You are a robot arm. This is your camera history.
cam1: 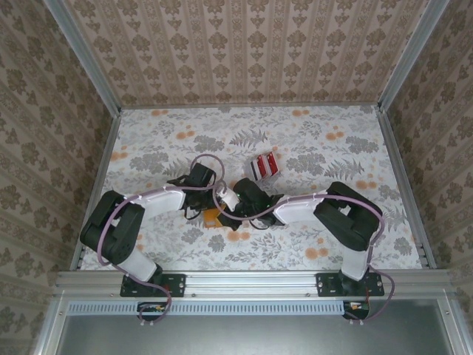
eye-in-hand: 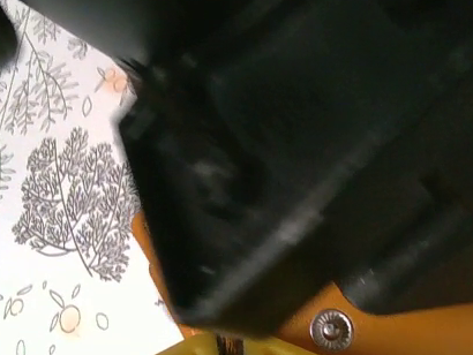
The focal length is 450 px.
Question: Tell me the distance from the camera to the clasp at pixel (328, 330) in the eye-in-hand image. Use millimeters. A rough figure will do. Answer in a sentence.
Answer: The camera is separated from the clasp at pixel (328, 330) in the eye-in-hand image by 109 millimeters.

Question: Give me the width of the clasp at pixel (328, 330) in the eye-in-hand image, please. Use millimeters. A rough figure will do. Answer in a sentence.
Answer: The width of the clasp at pixel (328, 330) in the eye-in-hand image is 10 millimeters.

